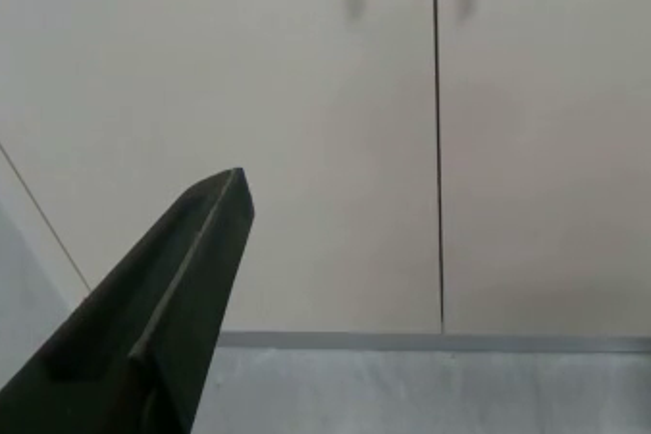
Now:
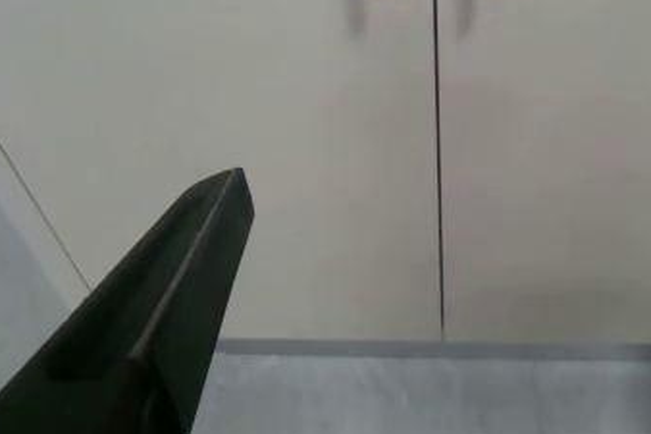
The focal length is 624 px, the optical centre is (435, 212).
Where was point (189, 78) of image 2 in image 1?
[185, 67]
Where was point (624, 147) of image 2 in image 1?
[627, 138]
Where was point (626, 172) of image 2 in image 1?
[629, 163]
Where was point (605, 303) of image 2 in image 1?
[607, 297]
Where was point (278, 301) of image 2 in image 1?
[276, 295]
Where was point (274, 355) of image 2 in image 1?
[272, 350]
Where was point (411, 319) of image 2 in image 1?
[410, 313]
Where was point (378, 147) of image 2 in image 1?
[377, 138]
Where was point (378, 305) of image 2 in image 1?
[377, 299]
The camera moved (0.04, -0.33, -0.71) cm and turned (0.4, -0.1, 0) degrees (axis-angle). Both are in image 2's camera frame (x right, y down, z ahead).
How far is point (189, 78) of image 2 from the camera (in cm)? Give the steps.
Same point in image 1: (185, 67)
Lens distortion: small
Corrected for the turn = (185, 67) rotated by (-0.4, 0.1, 0) degrees = (187, 72)
Parallax in y = 72 - 78 = -6 px, too small to triangulate
Estimated depth ≈ 49.5 cm
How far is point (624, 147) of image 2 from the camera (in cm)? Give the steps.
Same point in image 1: (627, 138)
Lens distortion: small
Corrected for the turn = (627, 138) rotated by (-0.4, 0.1, 0) degrees = (628, 142)
Parallax in y = 142 - 147 = -5 px, too small to triangulate
Estimated depth ≈ 53.0 cm
